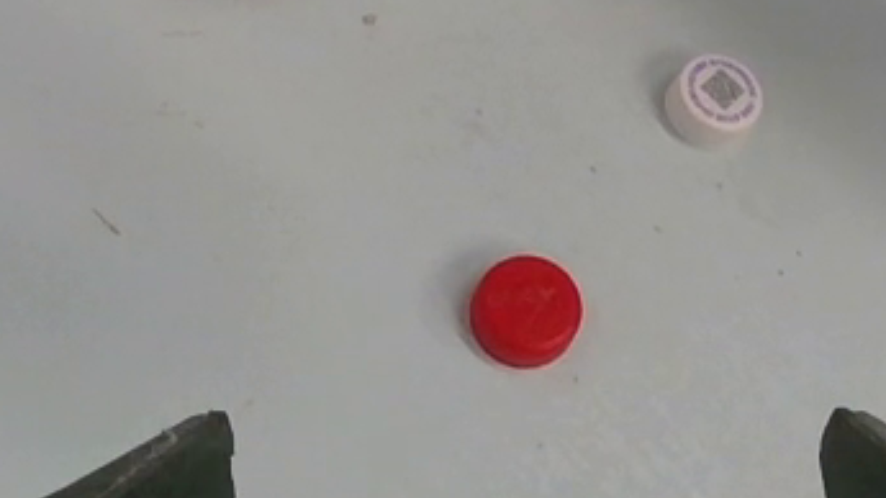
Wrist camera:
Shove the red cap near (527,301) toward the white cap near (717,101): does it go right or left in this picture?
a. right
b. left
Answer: a
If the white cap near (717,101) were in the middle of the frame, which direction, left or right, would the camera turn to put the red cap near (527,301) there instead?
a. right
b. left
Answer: b
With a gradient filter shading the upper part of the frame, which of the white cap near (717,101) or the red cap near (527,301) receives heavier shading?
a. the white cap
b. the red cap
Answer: a
